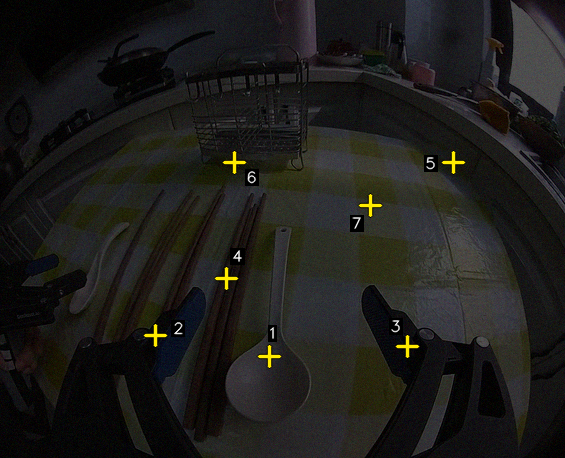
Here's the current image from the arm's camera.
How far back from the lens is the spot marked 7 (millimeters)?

Approx. 248 millimeters.

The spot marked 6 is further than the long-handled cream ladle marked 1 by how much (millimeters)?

Approx. 183 millimeters.

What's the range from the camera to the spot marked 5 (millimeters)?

Approx. 334 millimeters.

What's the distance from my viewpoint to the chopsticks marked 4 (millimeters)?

Approx. 187 millimeters.

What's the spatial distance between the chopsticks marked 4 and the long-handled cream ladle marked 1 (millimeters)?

Approx. 80 millimeters.

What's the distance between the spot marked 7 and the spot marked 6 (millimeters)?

Approx. 211 millimeters.

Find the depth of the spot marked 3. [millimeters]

Approx. 66 millimeters.

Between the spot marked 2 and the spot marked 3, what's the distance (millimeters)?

Approx. 100 millimeters.

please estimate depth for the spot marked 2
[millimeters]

Approx. 70 millimeters.

